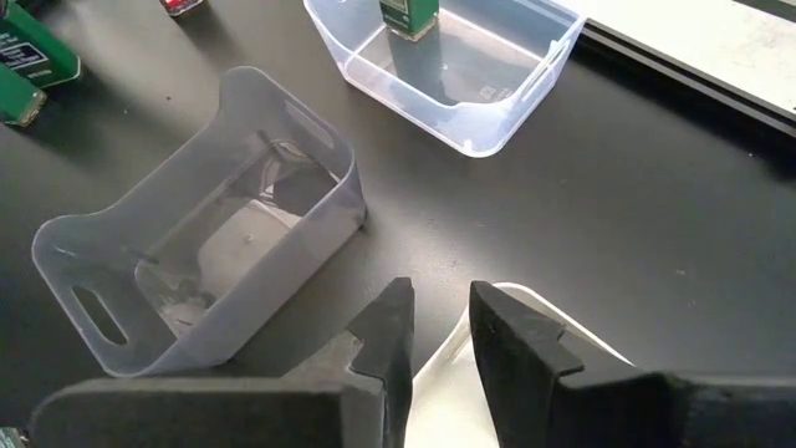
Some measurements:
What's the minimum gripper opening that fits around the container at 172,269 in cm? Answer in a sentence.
I'd put it at 14.3 cm.
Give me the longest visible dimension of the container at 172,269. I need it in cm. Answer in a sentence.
That's around 20.1 cm.
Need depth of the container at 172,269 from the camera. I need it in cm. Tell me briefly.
Looks like 34.0 cm.
